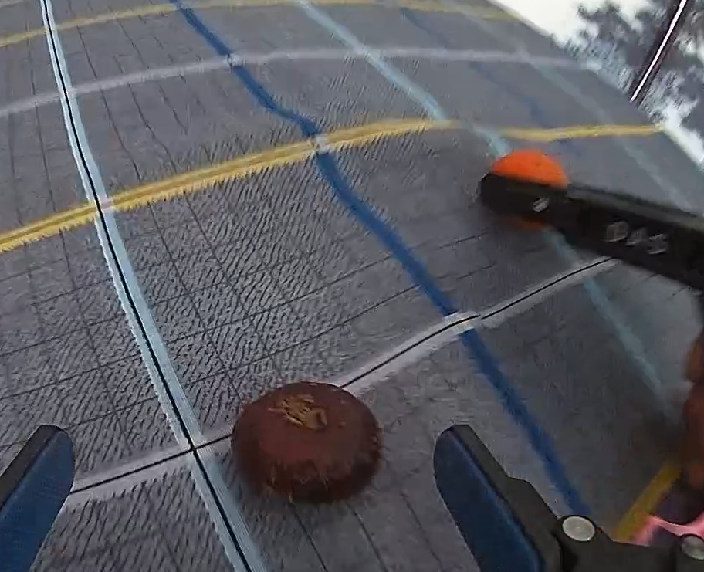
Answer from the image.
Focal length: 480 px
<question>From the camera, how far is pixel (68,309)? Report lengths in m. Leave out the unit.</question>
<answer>0.148</answer>
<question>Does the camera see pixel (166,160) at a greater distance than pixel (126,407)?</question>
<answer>yes</answer>
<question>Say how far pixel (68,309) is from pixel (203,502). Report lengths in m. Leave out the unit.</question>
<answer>0.085</answer>
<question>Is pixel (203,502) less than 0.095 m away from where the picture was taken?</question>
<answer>no</answer>
